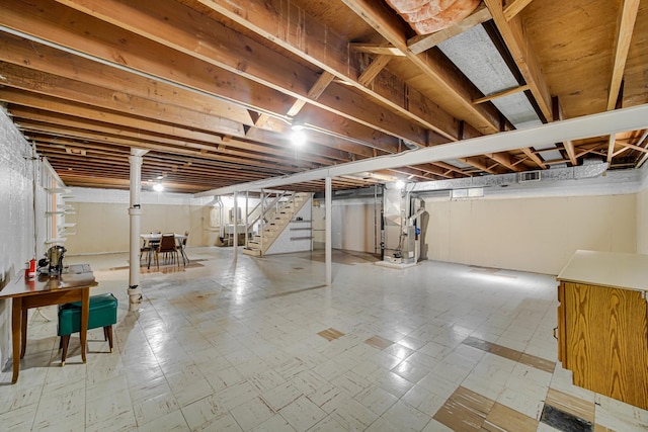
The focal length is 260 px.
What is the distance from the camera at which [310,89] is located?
2066mm

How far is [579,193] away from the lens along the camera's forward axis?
5.55 meters

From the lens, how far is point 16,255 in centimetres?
272

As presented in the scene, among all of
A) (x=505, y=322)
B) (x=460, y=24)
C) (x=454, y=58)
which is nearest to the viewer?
(x=460, y=24)

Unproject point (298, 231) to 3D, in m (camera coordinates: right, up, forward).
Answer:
(-0.94, -0.56, 9.68)

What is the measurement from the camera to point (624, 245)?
16.8 ft

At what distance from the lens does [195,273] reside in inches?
236

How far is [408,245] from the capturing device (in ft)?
22.9

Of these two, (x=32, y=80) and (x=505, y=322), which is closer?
(x=32, y=80)

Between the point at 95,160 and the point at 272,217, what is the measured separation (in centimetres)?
558

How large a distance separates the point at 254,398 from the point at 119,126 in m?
3.24

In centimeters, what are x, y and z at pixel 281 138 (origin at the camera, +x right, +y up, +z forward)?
(-56, 105, 356)

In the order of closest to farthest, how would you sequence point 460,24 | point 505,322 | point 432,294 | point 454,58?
point 460,24 < point 454,58 < point 505,322 < point 432,294

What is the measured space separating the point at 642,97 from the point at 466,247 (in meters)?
5.55

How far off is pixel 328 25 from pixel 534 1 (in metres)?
1.10

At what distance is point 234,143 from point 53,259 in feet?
7.41

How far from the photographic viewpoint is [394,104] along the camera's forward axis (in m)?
2.14

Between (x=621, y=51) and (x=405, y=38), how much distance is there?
123cm

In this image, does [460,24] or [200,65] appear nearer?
[460,24]

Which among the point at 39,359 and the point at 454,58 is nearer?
the point at 454,58

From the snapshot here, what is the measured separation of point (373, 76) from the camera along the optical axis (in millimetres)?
1812

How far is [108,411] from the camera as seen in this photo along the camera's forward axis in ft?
5.84

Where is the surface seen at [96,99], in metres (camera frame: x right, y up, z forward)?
(-1.97, 1.01, 2.29)
